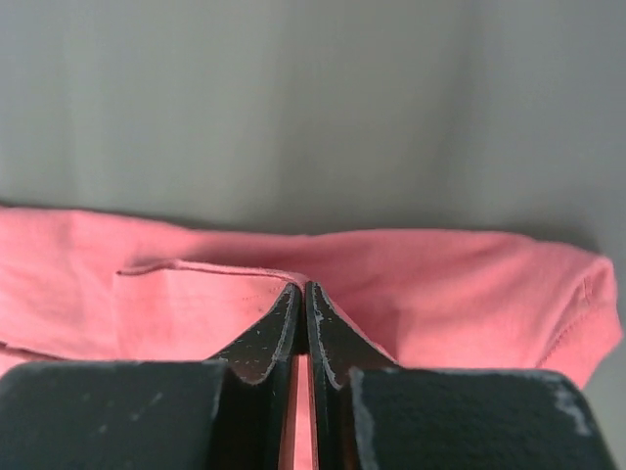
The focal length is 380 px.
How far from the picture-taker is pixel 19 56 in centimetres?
24.1

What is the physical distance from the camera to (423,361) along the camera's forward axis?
178mm

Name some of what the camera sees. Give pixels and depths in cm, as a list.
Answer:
- shirt (470, 284): 16.3 cm

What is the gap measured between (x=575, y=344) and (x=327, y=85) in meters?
0.151

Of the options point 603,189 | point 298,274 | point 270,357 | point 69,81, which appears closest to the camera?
point 270,357

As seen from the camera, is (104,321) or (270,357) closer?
(270,357)

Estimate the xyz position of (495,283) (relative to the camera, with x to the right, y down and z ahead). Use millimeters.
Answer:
(76, 19, 158)

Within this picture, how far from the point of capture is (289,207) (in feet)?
0.639

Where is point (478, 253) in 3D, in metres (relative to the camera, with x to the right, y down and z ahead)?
(0.069, 0.006, 0.159)

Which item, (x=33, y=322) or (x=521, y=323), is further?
(x=33, y=322)

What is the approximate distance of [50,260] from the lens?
0.266 metres

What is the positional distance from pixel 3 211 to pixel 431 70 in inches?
11.75

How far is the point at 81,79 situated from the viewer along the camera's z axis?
227mm

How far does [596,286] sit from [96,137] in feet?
0.881

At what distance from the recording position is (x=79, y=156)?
0.242m

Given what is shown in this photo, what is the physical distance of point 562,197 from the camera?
14.8 cm

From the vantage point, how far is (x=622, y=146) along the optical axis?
0.138 m

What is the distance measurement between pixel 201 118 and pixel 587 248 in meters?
0.188
